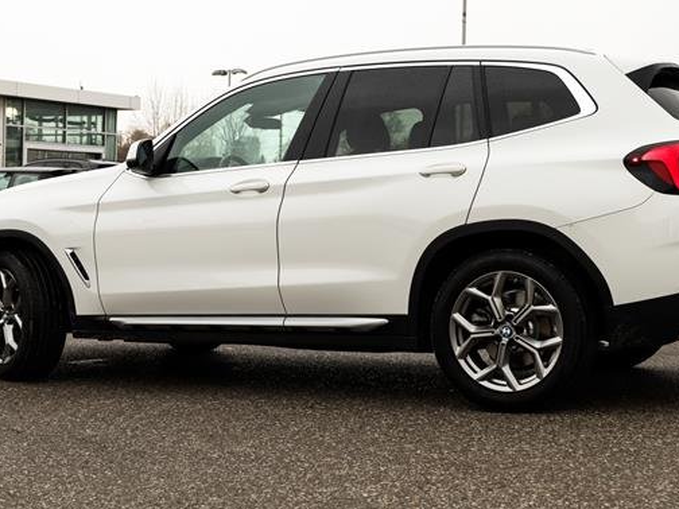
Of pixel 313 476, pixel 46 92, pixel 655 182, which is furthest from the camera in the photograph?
pixel 46 92

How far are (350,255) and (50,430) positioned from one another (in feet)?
5.36

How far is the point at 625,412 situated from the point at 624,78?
1606mm

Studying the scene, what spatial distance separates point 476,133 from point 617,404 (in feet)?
5.02

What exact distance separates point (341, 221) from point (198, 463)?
5.30 feet

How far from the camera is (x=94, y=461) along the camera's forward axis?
15.1 feet

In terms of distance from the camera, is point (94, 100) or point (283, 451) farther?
point (94, 100)

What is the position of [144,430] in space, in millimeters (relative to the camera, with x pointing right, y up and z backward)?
(-881, -795, -5202)

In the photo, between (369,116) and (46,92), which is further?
(46,92)

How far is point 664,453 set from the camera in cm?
456

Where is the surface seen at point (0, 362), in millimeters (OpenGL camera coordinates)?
(-1946, -621, -6616)

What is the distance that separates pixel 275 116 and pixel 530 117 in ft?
4.70

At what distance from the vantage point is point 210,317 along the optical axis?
6064mm

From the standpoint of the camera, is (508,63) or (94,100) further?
(94,100)

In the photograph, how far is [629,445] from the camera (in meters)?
4.72

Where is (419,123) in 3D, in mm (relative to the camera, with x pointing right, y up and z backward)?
(406, 666, -5701)

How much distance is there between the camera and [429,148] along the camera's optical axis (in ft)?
18.4

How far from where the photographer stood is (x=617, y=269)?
512 cm

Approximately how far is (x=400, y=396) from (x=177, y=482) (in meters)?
2.02

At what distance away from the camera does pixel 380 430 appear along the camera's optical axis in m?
5.12

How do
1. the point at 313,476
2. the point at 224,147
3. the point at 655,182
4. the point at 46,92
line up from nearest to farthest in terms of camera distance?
the point at 313,476
the point at 655,182
the point at 224,147
the point at 46,92

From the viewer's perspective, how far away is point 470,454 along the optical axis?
4.60 meters

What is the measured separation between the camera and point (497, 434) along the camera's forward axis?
4.96 metres
